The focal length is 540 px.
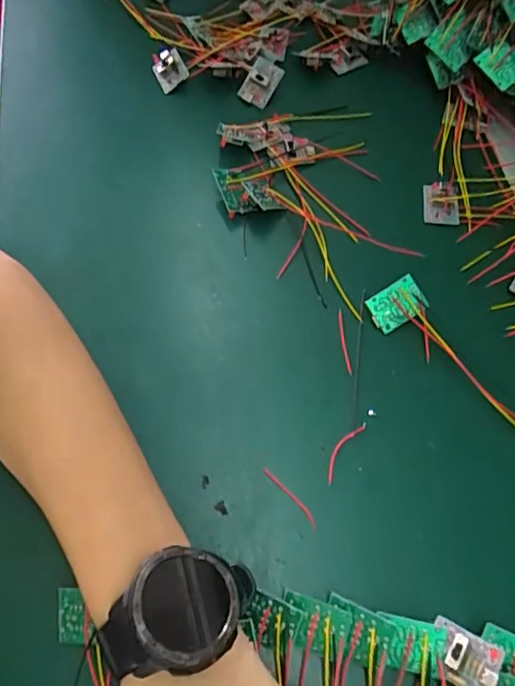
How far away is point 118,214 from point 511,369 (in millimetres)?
298

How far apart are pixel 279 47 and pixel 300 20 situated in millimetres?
43

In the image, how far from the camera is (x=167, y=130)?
0.439 m

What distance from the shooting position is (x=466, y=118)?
0.457m

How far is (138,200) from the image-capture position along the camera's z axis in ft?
1.352

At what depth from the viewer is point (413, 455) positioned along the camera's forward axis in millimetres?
332

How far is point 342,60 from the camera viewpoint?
19.26 inches

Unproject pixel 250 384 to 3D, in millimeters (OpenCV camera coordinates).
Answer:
(-5, 27, 349)

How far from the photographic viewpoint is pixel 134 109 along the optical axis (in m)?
0.451

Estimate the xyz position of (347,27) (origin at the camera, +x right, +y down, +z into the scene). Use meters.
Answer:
(0.086, -0.301, 0.518)

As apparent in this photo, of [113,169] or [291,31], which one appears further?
[291,31]

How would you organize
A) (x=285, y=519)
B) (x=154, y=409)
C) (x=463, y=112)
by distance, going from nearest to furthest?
(x=285, y=519), (x=154, y=409), (x=463, y=112)

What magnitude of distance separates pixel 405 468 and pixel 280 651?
125 millimetres

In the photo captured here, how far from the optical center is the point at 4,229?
392 mm

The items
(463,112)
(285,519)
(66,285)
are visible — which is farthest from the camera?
(463,112)

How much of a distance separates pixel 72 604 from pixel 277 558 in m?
0.109

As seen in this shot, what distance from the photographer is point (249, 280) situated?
38.1 cm

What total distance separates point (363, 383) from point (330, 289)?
0.239ft

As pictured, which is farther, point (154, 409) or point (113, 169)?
point (113, 169)

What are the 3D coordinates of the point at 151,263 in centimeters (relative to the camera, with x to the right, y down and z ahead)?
(-7.6, -5.7, 38.5)

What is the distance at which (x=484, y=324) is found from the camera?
37.0cm

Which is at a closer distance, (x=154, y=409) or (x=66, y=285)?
(x=154, y=409)

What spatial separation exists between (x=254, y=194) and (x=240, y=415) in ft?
0.531
